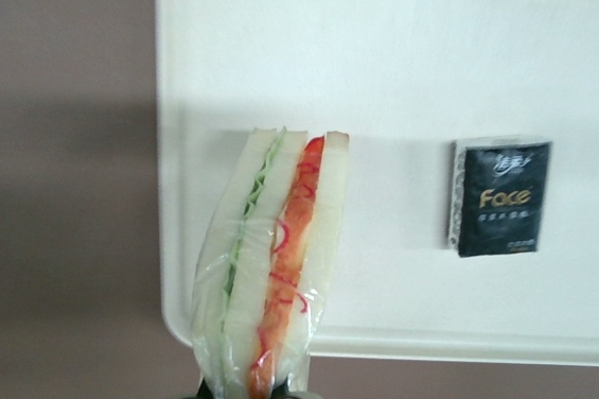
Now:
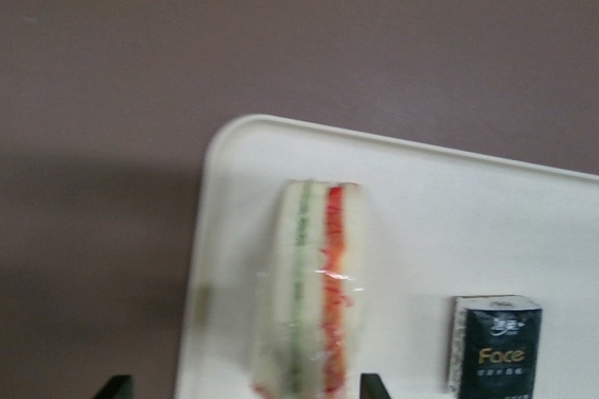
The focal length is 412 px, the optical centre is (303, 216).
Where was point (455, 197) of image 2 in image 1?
[451, 20]
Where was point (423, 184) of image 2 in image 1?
[413, 5]
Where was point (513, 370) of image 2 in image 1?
[518, 213]
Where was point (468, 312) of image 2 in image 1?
[467, 152]
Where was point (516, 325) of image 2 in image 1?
[522, 161]
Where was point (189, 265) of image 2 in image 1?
[155, 126]
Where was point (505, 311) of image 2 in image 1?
[509, 147]
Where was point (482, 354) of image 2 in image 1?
[484, 197]
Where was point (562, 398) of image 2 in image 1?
[570, 244]
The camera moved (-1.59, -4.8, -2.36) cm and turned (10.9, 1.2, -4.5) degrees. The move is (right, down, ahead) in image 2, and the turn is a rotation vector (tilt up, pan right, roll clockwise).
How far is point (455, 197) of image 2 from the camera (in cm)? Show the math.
In image 1: (451, 20)
Lens distortion: small
With the camera's turn undone = (451, 20) rotated by (-10.9, -1.2, 4.5) degrees = (443, 121)
Disparity in y = 121 - 197 = -76 px
Pixels from centre = 121 - 216 = -95 px
Depth = (focal length * move down - pixels from centre * move ahead) / disparity = (412 * (-4.8) - (-95) * (-2.36)) / (-76) = (-1977.6 - 224.2) / (-76) = -2201.8 / (-76) = 29.0 cm
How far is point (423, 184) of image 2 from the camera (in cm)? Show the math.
In image 1: (413, 5)
Lens distortion: small
With the camera's turn undone = (413, 5) rotated by (-10.9, -1.2, 4.5) degrees = (408, 105)
Disparity in y = 105 - 184 = -79 px
Pixels from centre = 105 - 216 = -111 px
Depth = (focal length * move down - pixels from centre * move ahead) / disparity = (412 * (-4.8) - (-111) * (-2.36)) / (-79) = (-1977.6 - 261.96) / (-79) = -2239.56 / (-79) = 28.3 cm
